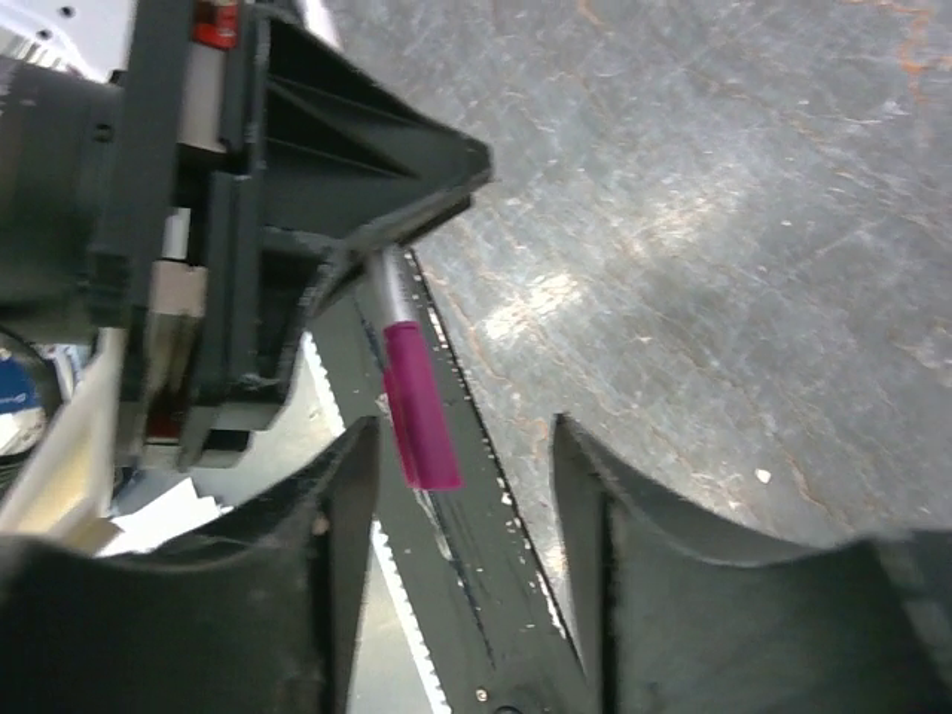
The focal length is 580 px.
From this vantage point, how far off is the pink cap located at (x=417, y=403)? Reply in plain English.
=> Close to 15 centimeters.
